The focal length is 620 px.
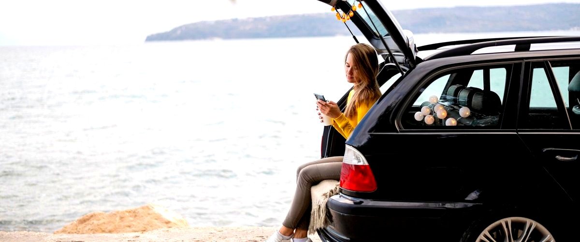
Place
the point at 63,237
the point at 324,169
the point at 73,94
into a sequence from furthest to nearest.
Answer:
the point at 73,94
the point at 63,237
the point at 324,169

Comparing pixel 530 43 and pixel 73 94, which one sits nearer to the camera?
pixel 530 43

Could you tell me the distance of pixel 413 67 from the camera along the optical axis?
343 centimetres

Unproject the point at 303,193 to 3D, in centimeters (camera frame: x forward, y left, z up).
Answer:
(399, -9, -46)

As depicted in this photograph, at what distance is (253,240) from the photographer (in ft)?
17.8

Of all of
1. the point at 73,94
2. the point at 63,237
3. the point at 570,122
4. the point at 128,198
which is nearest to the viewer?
the point at 570,122

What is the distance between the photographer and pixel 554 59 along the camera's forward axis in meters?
3.36

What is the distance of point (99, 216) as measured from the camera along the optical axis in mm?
7508

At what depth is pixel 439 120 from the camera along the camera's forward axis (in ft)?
11.6

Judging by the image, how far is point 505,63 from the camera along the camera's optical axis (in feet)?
11.0

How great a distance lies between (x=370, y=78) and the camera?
12.8 feet

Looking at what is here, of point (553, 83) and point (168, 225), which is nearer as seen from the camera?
point (553, 83)

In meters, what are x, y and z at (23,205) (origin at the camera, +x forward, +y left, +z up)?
(15.05, 6.45, -2.04)

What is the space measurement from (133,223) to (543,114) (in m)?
5.02

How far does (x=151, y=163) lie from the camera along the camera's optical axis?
66.8 feet

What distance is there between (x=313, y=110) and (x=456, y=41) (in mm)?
31509

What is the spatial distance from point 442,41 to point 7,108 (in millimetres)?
41494

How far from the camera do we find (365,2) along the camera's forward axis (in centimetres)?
324

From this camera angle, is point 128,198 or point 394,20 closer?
point 394,20

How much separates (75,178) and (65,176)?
0.39m

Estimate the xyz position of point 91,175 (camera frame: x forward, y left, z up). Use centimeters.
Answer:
(1869, 597, -165)

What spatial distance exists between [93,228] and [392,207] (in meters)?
4.81

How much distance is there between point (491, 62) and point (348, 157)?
0.93 m
